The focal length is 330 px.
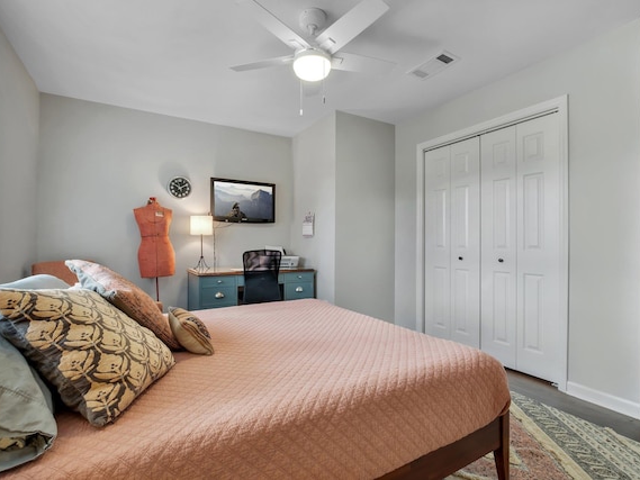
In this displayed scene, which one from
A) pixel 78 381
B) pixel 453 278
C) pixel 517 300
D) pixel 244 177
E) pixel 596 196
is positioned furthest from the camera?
pixel 244 177

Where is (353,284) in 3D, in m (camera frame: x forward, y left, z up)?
(3.73, -0.38, -0.50)

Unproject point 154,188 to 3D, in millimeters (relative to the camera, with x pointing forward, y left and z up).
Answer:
(3624, 1840, 576)

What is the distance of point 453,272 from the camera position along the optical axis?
11.1ft

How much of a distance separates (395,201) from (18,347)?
3.69 m

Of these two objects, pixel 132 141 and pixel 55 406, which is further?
pixel 132 141

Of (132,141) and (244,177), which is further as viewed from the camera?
(244,177)

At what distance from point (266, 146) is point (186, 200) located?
4.13ft

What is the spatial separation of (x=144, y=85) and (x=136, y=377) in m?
2.89

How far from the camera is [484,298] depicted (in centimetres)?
311

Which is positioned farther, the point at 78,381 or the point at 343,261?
the point at 343,261

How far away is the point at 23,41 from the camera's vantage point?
230 cm

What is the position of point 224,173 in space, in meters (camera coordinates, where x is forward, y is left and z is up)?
(4.03, 1.18, 0.82)

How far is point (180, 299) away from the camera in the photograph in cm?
376

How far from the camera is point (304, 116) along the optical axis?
148 inches

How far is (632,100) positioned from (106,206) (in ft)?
14.7

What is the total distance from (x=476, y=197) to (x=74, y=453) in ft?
10.8

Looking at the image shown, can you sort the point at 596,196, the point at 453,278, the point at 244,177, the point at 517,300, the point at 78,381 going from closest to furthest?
the point at 78,381, the point at 596,196, the point at 517,300, the point at 453,278, the point at 244,177

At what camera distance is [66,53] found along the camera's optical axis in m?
2.46

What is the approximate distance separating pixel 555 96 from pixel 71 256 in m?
4.53

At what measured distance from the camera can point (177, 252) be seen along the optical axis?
376cm

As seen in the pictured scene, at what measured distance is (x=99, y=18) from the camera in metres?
2.08

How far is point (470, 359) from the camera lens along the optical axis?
1418 millimetres
